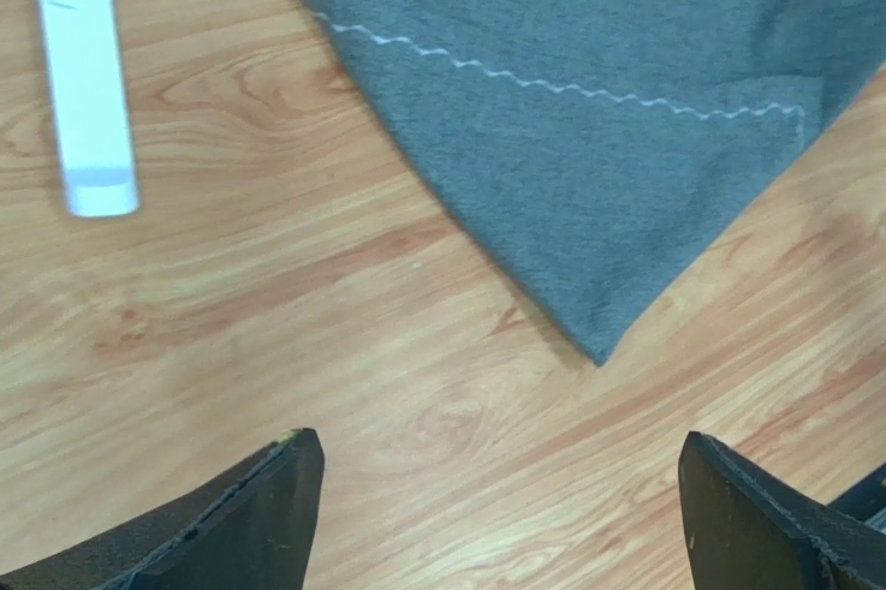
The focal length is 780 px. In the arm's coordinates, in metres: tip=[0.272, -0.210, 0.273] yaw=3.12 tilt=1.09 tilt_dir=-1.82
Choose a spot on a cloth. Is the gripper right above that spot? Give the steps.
Cloth: at (607, 67)
Going straight down, the gripper lands at: (295, 467)
Error right in the image ≈ 0.178 m
Error up in the image ≈ 0.251 m
Image right, in the arm's axes = (cos(yaw), sin(yaw)) = (cos(3.12), sin(3.12)) = (-1.000, 0.022)
Image up, in the arm's axes = (-sin(yaw), cos(yaw)) = (-0.022, -1.000)
Move = error right × image right + error up × image up = 0.178 × (-1.000, 0.022) + 0.251 × (-0.022, -1.000) = (-0.184, -0.247) m
Goal = tip + move = (0.272, -0.210) + (-0.184, -0.247) = (0.088, -0.457) m
Length of the move = √((-0.184)² + (-0.247)²) = 0.308 m
Lined up (within 0.02 m)? 0.308 ≥ 0.02, so no
